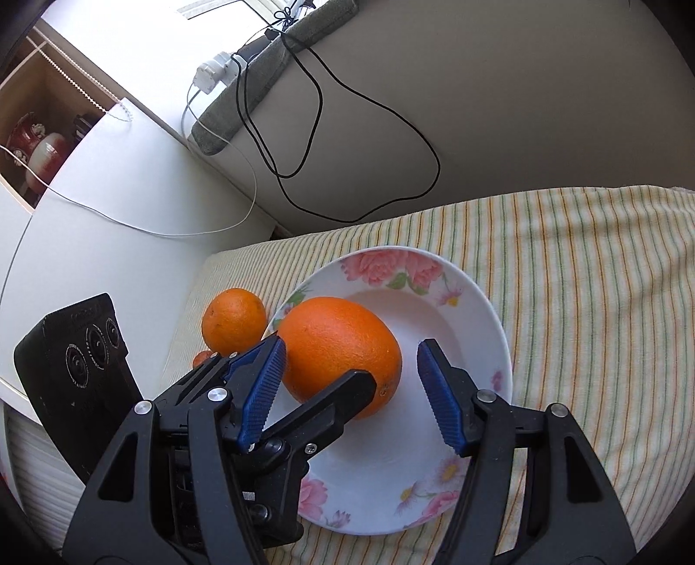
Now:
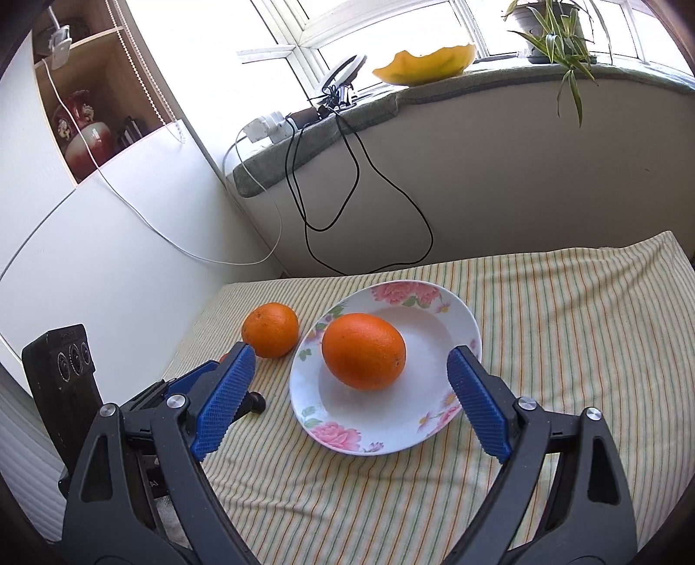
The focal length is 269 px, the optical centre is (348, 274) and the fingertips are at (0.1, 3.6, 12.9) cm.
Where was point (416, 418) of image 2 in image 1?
[396, 488]
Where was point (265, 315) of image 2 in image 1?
[218, 312]
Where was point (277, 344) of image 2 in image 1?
[237, 348]
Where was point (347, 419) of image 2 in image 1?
[315, 464]
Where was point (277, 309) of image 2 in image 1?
[234, 299]
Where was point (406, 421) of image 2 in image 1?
[385, 485]
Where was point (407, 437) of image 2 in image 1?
[379, 515]
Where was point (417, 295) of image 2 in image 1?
[407, 271]
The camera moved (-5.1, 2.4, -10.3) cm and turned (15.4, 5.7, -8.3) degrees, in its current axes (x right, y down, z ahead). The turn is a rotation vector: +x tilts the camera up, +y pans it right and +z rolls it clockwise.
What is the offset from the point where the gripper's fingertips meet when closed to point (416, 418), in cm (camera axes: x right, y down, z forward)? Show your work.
In image 1: (396, 488)
Lens distortion: too large to triangulate
Depth: about 17.5 cm
Right of the camera: about 5.0 cm
Down from the camera: about 10.7 cm
Offset = (right, down, depth) - fingertips = (5.0, 10.7, 17.5) - (0.1, 3.6, 12.9) = (4.9, 7.1, 4.6) cm
Would the fingertips close on that exact spot? no
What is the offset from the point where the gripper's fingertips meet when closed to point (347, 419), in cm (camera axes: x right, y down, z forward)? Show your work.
In image 1: (315, 464)
Lens distortion: too large to triangulate
Depth: about 20.1 cm
Right of the camera: about -0.1 cm
Down from the camera: about 12.1 cm
Offset = (right, down, depth) - fingertips = (-0.1, 12.1, 20.1) - (0.1, 3.6, 12.9) = (-0.2, 8.5, 7.2) cm
Would the fingertips close on that exact spot? no
